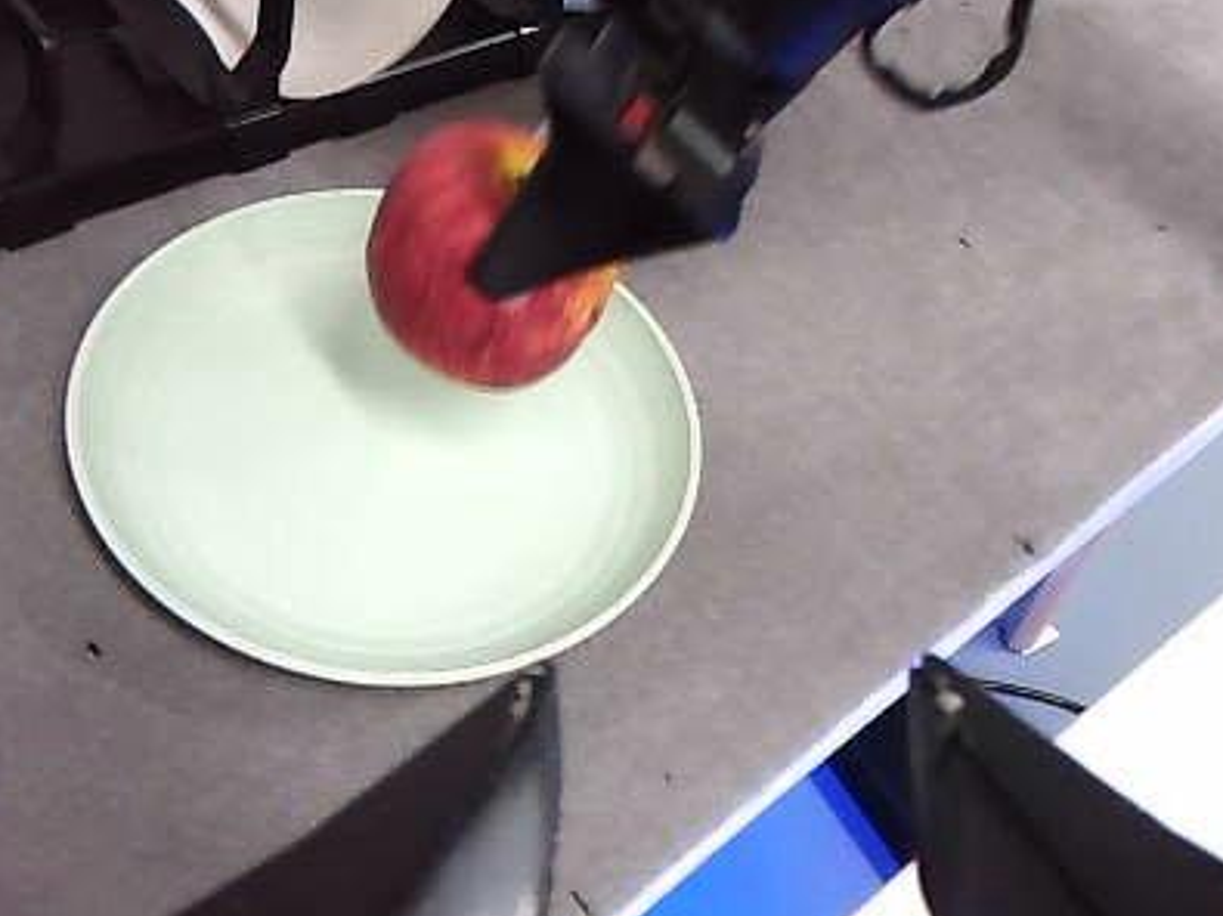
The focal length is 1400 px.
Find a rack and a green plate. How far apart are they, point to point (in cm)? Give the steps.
Rack: at (1, 116), depth ≈ 49.5 cm
Green plate: at (314, 518), depth ≈ 44.8 cm
Gap across the image ≈ 18.5 cm
Depth gap = 49.5 - 44.8 = 4.7 cm
Straight-line distance = √(gap across the image² + depth gap²) = √(18.5² + 4.7²) = 19.1 cm
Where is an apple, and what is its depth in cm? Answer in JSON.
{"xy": [431, 261], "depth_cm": 41.7}
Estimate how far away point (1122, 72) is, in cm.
74.7
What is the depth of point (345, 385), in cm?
48.1
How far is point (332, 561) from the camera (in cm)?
44.0
